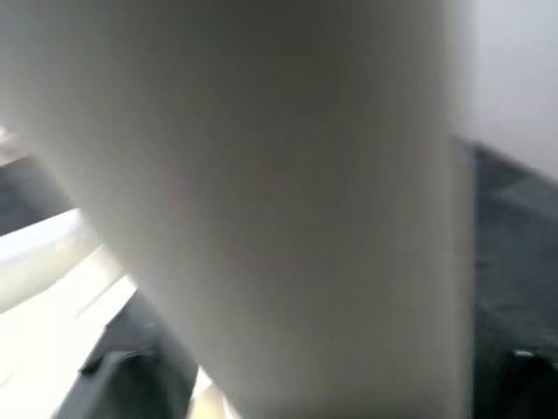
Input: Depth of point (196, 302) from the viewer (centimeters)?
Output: 6
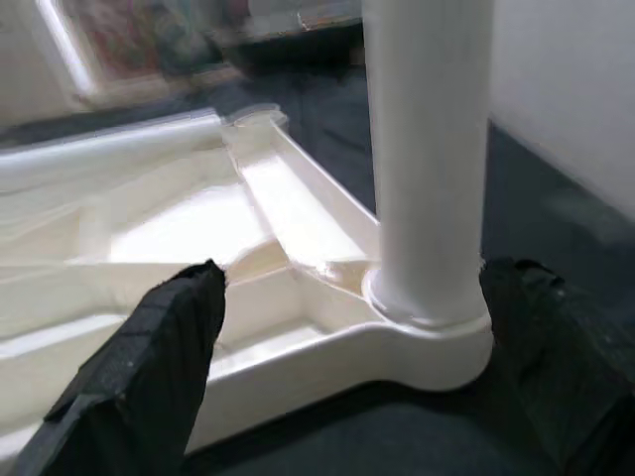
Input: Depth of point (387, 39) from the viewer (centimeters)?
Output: 13
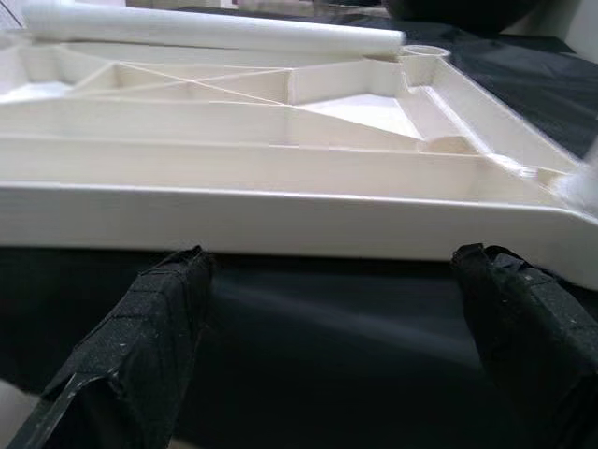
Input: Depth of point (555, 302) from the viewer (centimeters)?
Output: 7
